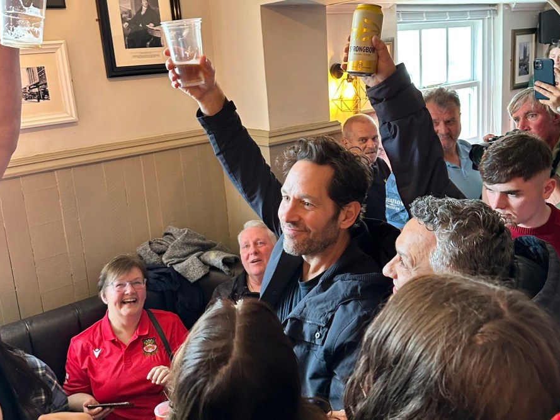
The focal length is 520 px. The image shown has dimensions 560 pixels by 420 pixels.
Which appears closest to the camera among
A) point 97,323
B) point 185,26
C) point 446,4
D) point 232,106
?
point 185,26

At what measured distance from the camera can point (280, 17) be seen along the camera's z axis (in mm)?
2717

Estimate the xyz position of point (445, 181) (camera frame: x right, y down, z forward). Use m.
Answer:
(0.45, -0.08, 1.42)

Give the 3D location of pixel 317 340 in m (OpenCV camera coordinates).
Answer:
(0.09, 0.31, 1.22)

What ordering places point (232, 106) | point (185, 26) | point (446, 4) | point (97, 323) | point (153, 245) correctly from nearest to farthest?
point (185, 26), point (232, 106), point (97, 323), point (153, 245), point (446, 4)

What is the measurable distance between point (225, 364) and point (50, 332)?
1922 mm

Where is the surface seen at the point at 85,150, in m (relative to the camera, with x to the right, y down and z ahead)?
(-0.96, -0.29, 2.59)

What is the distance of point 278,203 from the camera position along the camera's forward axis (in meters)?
1.78

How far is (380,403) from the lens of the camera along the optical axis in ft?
2.18

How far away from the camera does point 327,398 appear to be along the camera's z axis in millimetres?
1207

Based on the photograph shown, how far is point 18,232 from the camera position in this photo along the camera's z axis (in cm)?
246

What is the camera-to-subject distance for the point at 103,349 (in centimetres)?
225

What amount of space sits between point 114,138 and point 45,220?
1.76 ft

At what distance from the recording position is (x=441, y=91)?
2.58 m

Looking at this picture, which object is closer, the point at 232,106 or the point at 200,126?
the point at 232,106

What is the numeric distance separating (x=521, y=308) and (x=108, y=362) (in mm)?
1945

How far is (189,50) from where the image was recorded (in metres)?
1.38

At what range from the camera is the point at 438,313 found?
2.10 feet

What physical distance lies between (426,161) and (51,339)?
185cm

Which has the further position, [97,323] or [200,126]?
[200,126]

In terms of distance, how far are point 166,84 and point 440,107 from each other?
1440mm

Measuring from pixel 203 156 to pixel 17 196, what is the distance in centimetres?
99

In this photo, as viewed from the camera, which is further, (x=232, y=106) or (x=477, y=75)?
(x=477, y=75)
